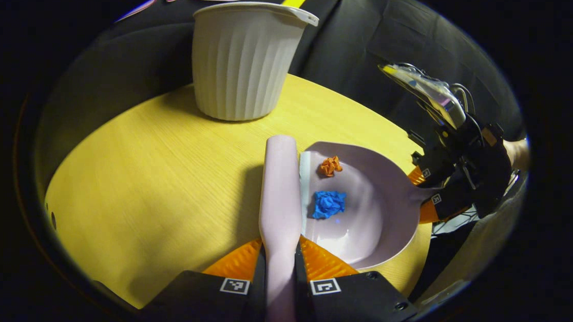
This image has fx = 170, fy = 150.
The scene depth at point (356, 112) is 447 millimetres.
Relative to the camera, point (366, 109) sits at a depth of 481 millimetres.
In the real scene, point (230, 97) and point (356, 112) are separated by 372 millimetres, point to point.
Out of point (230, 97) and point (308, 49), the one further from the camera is point (308, 49).
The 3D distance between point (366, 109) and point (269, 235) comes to 532 millimetres.
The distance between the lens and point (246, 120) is 308 millimetres.
